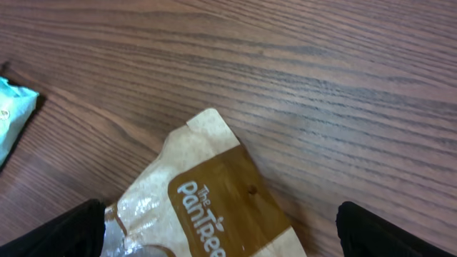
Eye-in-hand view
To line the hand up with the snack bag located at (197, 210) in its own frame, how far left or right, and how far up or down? 0.7 inches left, 1.6 inches down
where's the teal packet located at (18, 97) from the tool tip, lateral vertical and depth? 7.7 inches left, 0.3 inches up, 5.3 inches forward
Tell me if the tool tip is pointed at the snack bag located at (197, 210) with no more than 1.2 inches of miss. no
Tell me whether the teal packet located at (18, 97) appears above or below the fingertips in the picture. above
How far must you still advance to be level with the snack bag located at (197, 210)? about 1.7 inches
